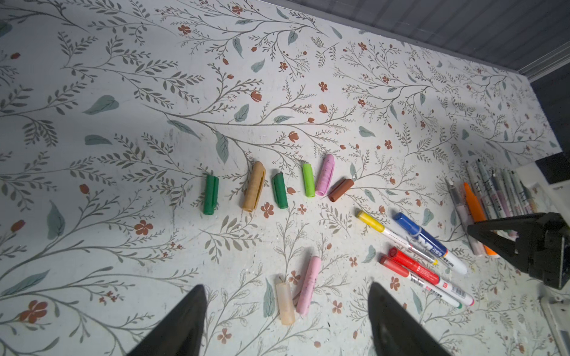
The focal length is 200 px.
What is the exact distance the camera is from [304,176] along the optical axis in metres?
0.269

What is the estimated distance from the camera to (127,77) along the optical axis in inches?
9.40

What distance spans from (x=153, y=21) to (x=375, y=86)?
0.358 m

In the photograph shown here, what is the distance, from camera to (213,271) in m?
0.211

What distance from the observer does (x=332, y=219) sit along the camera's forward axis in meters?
0.272

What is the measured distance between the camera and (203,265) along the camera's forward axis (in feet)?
0.690

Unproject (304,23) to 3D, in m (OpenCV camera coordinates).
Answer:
(0.034, -0.255, 0.360)

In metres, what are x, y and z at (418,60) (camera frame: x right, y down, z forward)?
(0.291, -0.240, 0.443)

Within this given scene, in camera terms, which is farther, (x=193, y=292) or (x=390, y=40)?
(x=390, y=40)

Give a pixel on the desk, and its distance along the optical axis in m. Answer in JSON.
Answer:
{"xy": [121, 91], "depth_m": 0.232}

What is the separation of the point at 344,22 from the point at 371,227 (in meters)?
0.378

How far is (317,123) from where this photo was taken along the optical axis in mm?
309

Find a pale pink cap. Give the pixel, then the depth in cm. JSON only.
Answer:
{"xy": [309, 285], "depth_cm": 22.4}

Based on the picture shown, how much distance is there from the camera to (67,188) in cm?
19.3

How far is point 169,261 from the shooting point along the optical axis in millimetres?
202

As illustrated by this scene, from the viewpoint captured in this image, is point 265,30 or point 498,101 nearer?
point 265,30

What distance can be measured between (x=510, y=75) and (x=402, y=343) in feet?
2.769

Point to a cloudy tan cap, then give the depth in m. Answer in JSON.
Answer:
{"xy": [285, 303], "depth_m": 0.216}

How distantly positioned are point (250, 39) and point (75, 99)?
22.9 cm

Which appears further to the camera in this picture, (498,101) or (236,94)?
(498,101)
